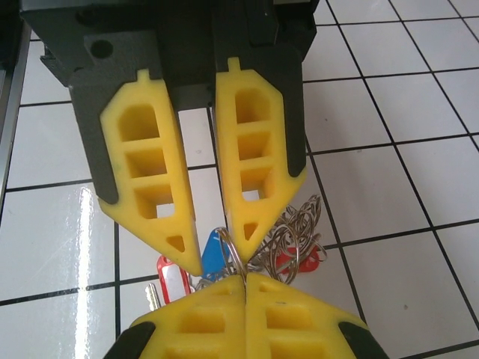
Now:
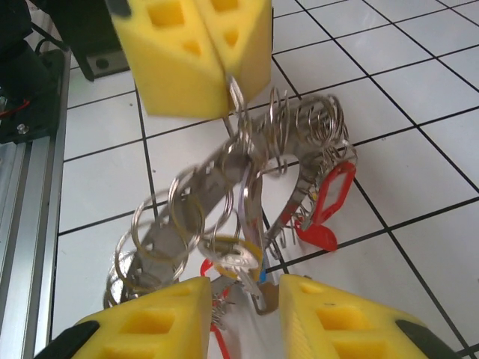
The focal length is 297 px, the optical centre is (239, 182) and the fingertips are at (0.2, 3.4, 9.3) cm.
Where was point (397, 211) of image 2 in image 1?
[351, 228]
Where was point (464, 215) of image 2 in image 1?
[410, 243]
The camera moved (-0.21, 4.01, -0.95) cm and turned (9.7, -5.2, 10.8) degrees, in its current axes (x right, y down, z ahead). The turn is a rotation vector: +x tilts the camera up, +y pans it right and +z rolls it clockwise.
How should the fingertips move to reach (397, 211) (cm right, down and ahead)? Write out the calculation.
Same point in image 1: (351, 228)
Lens distortion: small
Corrected for the turn = (351, 228) rotated by (-9.7, 5.2, -10.8) degrees = (400, 258)
Parallax in y = 258 - 211 = 47 px
Pixels from centre = 258 - 182 = 76 px
Depth = (focal length * move down - pixels from centre * move ahead) / parallax = (297 * 4.01 - 76 * (-0.95)) / 47 = (1190.97 - (-72.2)) / 47 = 1263.17 / 47 = 26.9 cm
Right of the camera = (x - centre x) * depth / focal length = (397 - 239) * 26.9 / 297 = 14.3 cm
Down from the camera = (y - centre y) * depth / focal length = (211 - 182) * 26.9 / 297 = 2.6 cm
From the fingertips = (right, down, depth) - fingertips = (14.3, 2.6, 26.9) - (0.2, 3.4, 9.3) = (14.1, -0.8, 17.6) cm
Is that point where the fingertips would close? no
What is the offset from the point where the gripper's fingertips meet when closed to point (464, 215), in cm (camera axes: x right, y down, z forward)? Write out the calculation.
Same point in image 1: (410, 243)
Lens distortion: small
Corrected for the turn = (410, 243) rotated by (-9.7, 5.2, -10.8) degrees = (471, 263)
Parallax in y = 263 - 215 = 48 px
Pixels from centre = 263 - 182 = 81 px
Depth = (focal length * move down - pixels from centre * move ahead) / parallax = (297 * 4.01 - 81 * (-0.95)) / 48 = (1190.97 - (-76.95)) / 48 = 1267.92 / 48 = 26.4 cm
Right of the camera ≈ 20.3 cm
Down from the camera ≈ 2.9 cm
From the fingertips = (right, down, depth) - fingertips = (20.3, 2.9, 26.4) - (0.2, 3.4, 9.3) = (20.1, -0.5, 17.1) cm
Is that point where the fingertips would close? no
